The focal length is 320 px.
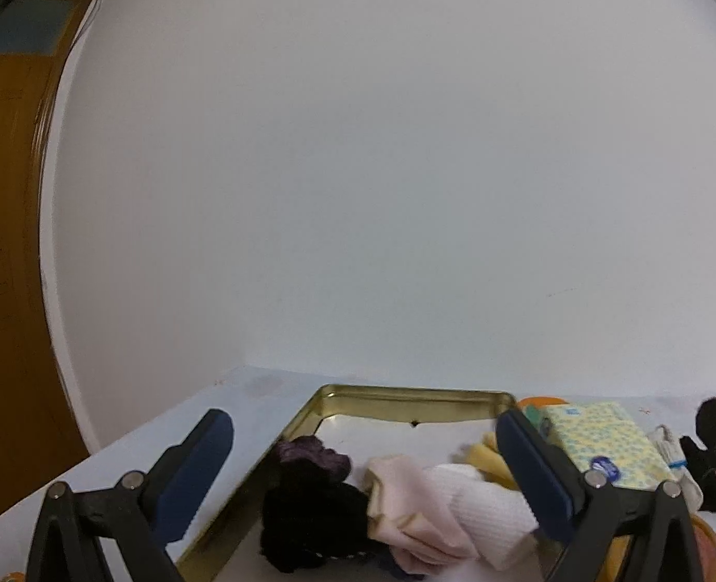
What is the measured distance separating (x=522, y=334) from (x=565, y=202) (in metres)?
0.17

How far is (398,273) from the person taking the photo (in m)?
0.40

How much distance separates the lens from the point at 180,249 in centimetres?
48.7

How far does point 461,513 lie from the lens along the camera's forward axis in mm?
165

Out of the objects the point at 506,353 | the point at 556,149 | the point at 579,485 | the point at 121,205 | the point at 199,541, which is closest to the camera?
the point at 579,485

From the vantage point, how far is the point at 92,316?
2.089ft

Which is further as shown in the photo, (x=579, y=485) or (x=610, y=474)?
(x=610, y=474)

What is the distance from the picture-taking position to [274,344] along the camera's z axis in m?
0.47

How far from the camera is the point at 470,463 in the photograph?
21.5cm

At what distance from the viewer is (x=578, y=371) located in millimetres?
345

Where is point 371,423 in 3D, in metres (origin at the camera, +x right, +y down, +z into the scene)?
(0.014, 0.139, 0.321)

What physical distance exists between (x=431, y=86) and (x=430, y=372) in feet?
1.21

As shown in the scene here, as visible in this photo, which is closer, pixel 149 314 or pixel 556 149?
pixel 556 149

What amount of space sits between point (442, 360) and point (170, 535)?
15.20 inches

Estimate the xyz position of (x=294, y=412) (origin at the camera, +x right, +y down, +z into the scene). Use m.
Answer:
(-0.076, 0.142, 0.355)

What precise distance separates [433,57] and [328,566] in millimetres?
506

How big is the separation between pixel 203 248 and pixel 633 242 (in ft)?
2.02

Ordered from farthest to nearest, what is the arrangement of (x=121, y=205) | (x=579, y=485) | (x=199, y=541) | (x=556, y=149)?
(x=121, y=205)
(x=556, y=149)
(x=199, y=541)
(x=579, y=485)

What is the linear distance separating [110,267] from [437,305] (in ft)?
2.23

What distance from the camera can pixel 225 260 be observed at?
46.5 centimetres

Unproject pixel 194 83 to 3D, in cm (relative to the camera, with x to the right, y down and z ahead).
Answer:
(-27.2, -35.5, 40.7)

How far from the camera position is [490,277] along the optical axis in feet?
1.20

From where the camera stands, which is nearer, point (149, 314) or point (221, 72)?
point (221, 72)
